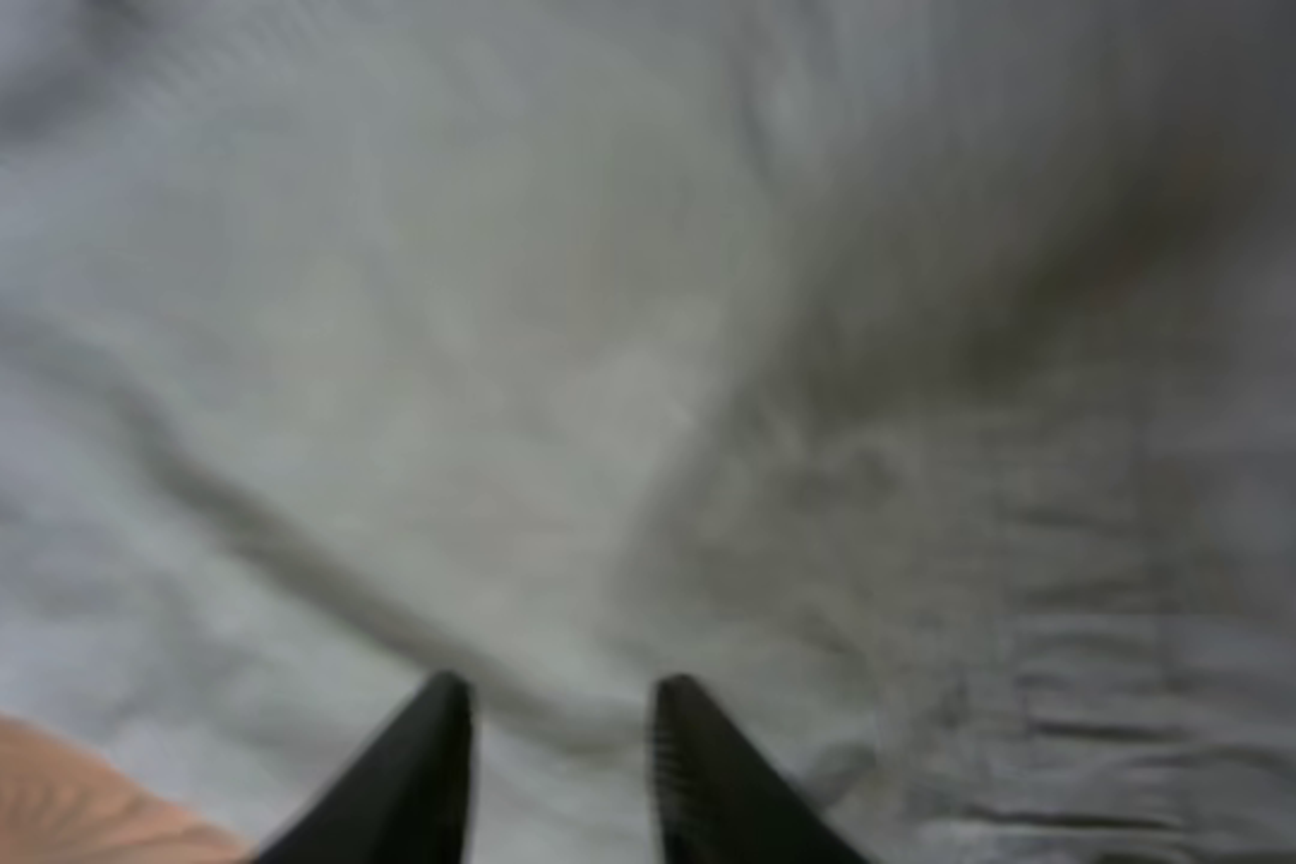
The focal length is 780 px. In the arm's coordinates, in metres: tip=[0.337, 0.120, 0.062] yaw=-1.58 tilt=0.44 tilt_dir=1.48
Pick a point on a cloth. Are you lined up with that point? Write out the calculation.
Cloth: at (570, 349)
Going straight down, the gripper lands at: (718, 477)
Error right in the image ≈ -0.033 m
Error up in the image ≈ 0.022 m
Image right, in the arm's axes = (cos(yaw), sin(yaw)) = (cos(-1.58), sin(-1.58)) = (-0.009, -1.000)
Image up, in the arm's axes = (-sin(yaw), cos(yaw)) = (1.000, -0.009)
Move = error right × image right + error up × image up = -0.033 × (-0.009, -1.000) + 0.022 × (1.000, -0.009) = (0.022, 0.033) m
Goal = tip + move = (0.337, 0.120) + (0.022, 0.033) = (0.359, 0.153) m
Distance to move = √(0.022² + 0.033²) = 0.040 m
Lined up (within 0.02 m)? 0.040 ≥ 0.02, so no
